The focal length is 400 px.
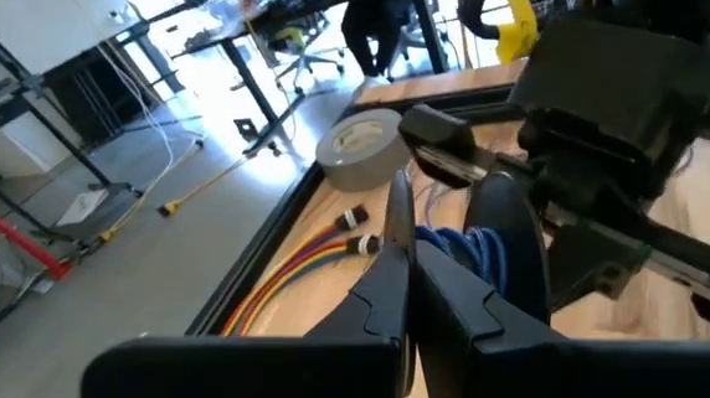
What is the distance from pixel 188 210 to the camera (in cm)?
260.3

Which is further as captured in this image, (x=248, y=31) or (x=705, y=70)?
(x=248, y=31)

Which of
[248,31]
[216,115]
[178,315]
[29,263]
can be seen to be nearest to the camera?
[178,315]

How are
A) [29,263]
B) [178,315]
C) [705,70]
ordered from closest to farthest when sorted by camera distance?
1. [705,70]
2. [178,315]
3. [29,263]

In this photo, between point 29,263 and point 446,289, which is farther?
point 29,263

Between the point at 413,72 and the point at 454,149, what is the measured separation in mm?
2706

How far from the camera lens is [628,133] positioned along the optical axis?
0.125 metres

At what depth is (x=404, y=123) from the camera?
0.698 ft

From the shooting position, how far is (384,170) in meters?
0.551

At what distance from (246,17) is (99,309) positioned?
5.712ft

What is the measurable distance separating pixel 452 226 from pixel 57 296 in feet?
8.941

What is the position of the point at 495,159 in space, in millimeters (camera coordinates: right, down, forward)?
(70, -20, 198)

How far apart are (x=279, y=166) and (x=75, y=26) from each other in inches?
97.37

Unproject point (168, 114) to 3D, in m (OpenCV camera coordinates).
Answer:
(-2.008, -0.909, 4.351)

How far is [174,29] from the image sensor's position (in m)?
2.674

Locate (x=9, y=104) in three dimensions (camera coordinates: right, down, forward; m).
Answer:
(-2.257, -0.617, 2.656)

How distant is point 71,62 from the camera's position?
369.6cm

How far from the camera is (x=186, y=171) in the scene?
3.138 m

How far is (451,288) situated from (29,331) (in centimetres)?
285.7

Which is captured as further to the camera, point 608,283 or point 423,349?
point 608,283

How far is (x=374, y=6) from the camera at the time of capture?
2.619m

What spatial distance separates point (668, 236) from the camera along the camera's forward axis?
155 mm

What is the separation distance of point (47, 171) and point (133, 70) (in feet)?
4.123
